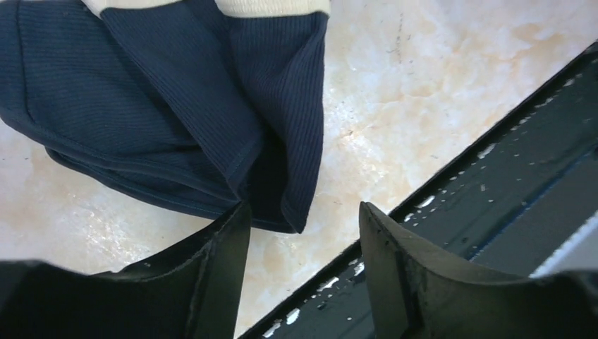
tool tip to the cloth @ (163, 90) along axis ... 0.037 m
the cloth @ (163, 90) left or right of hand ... left
